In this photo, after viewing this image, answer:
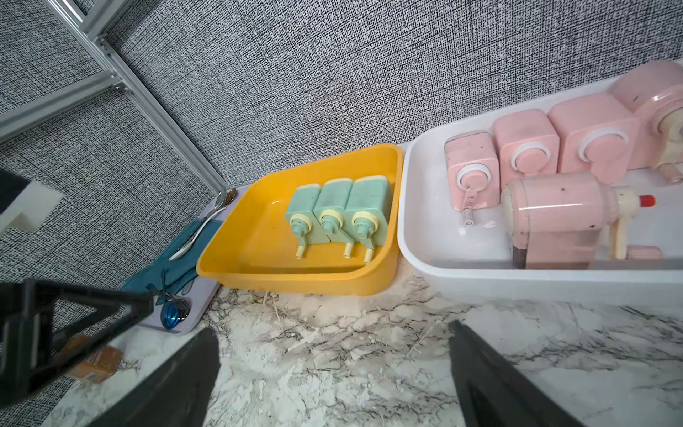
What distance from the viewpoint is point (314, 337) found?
312 mm

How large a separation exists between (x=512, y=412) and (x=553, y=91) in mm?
554

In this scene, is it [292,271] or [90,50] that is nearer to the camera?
[292,271]

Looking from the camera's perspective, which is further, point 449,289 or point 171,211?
point 171,211

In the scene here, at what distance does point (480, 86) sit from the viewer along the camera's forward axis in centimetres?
45.6

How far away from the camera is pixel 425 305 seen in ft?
0.91

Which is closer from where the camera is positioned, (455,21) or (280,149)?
(455,21)

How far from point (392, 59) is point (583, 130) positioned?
1.098 ft

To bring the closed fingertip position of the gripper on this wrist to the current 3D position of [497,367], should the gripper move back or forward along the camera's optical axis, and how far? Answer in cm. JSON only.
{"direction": "back", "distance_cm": 2.4}

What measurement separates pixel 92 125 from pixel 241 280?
589 millimetres

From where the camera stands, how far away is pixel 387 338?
0.27 m

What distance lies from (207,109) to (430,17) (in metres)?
0.60

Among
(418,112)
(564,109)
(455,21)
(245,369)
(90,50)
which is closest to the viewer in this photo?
(564,109)

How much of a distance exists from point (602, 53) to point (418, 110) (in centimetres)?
28.1

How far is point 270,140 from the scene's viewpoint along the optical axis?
2.275 feet

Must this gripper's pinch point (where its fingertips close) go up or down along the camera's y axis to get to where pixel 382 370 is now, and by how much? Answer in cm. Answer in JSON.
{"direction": "down", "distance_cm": 11.0}

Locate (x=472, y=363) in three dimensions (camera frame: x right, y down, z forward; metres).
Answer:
(0.048, 0.049, 0.081)

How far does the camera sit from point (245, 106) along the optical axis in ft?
2.11

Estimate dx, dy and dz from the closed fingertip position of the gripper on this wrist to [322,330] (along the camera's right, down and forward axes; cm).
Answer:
(-1.4, 10.1, 21.8)

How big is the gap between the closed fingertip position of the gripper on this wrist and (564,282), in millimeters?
190

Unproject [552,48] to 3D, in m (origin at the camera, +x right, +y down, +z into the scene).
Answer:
(0.363, -0.243, 0.392)

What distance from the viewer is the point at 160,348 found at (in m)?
0.43

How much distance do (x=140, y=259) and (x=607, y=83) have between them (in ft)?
3.17

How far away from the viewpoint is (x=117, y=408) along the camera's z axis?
0.199 ft

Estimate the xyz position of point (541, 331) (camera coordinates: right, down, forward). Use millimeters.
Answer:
(189, 105, 216)

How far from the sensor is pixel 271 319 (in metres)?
0.36

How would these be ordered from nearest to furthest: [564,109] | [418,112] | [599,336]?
[599,336]
[564,109]
[418,112]
